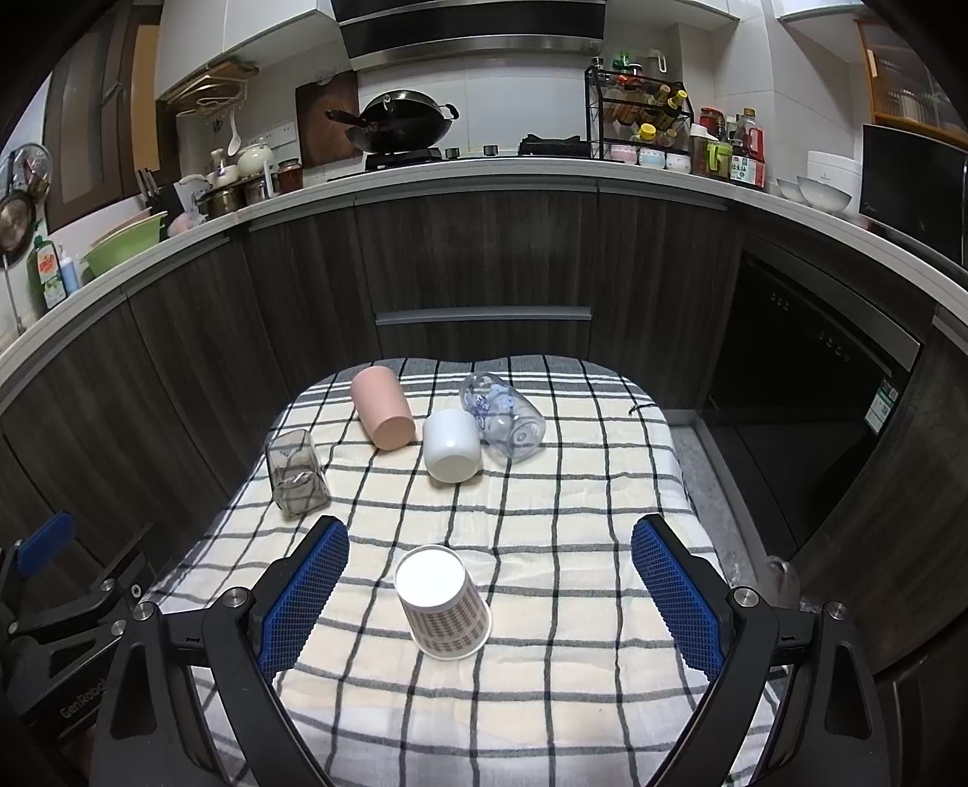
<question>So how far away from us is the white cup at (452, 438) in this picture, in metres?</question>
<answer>0.405 m</answer>
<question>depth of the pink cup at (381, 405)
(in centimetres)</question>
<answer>46.2 cm</answer>
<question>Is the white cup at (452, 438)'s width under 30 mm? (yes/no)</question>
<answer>no</answer>
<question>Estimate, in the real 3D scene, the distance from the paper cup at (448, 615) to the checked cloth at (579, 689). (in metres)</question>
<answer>0.133 m</answer>
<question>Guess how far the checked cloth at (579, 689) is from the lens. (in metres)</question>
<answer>0.237 m</answer>
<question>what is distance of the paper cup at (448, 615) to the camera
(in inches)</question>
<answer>9.1 in</answer>
